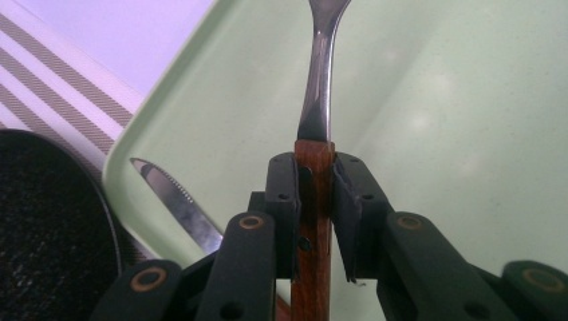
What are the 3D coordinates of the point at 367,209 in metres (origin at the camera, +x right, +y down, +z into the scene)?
(0.020, 0.012, 0.071)

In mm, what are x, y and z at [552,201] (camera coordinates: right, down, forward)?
(135, 20, 145)

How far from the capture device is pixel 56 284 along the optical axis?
0.625ft

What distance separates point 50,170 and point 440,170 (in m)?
0.241

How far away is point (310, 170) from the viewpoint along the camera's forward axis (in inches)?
3.68

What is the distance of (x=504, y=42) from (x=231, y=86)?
0.159 meters

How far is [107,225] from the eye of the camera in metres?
0.170

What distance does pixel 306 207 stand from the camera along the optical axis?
0.094 metres

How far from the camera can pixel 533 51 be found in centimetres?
15.5

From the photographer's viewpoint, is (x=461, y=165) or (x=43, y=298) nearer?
(x=461, y=165)

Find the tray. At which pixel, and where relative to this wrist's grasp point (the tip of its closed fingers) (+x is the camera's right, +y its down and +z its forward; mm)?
(436, 134), offset (74, -22, 46)

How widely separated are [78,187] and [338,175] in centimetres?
17.2

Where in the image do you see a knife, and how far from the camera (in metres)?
[176, 202], 0.183 metres

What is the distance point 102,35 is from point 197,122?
0.368 ft

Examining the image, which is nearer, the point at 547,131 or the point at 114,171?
the point at 547,131

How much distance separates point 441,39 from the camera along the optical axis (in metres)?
0.166

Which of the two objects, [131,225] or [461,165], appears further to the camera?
[131,225]

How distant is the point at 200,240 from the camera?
177mm

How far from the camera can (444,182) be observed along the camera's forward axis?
0.156m
